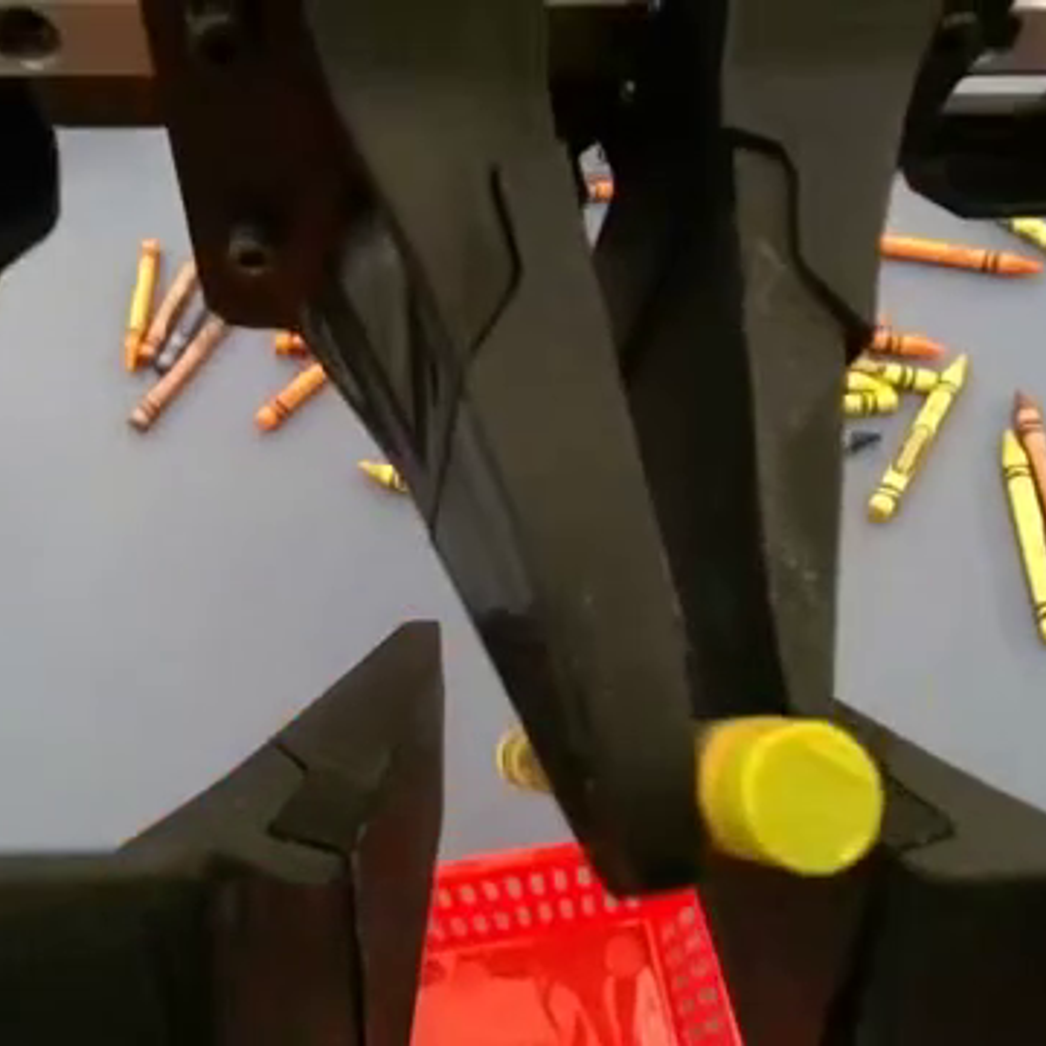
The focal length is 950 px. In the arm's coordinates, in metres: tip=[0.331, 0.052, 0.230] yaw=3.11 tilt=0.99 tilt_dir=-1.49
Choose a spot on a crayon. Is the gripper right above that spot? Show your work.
Crayon: at (1021, 489)
Going straight down, the gripper lands at: (548, 678)
Offset right in the picture ~ 0.173 m
Offset up in the picture ~ 0.173 m
Picture right, in the arm's axes = (cos(yaw), sin(yaw)) = (cos(3.11), sin(3.11)) = (-1.000, 0.032)
Picture up, in the arm's axes = (-sin(yaw), cos(yaw)) = (-0.032, -1.000)
Move = offset right * picture right + offset up * picture up = 0.173 * (-1.000, 0.032) + 0.173 * (-0.032, -1.000) = (-0.179, -0.167) m
Goal = tip + move = (0.331, 0.052) + (-0.179, -0.167) = (0.152, -0.115) m
Distance to move = sqrt((-0.179)**2 + (-0.167)**2) = 0.245 m
Lined up (within 0.02 m)? 0.245 >= 0.02, so no
